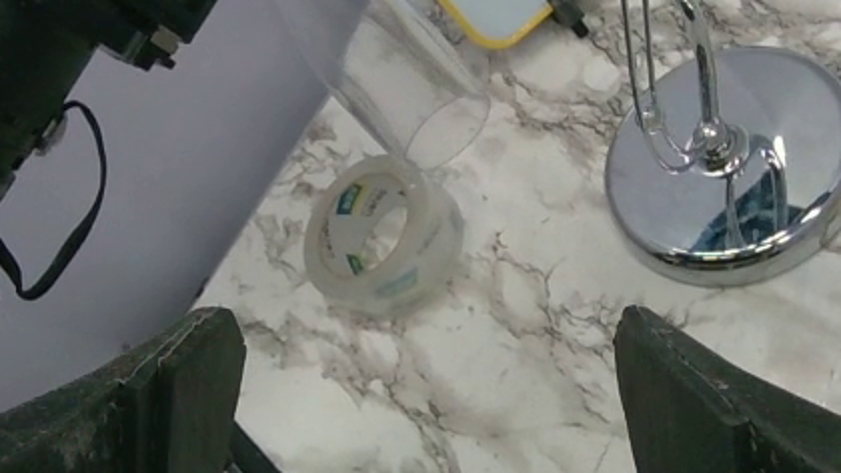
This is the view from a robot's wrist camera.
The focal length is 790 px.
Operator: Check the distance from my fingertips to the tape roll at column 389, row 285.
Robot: About 14.9 in straight-line.
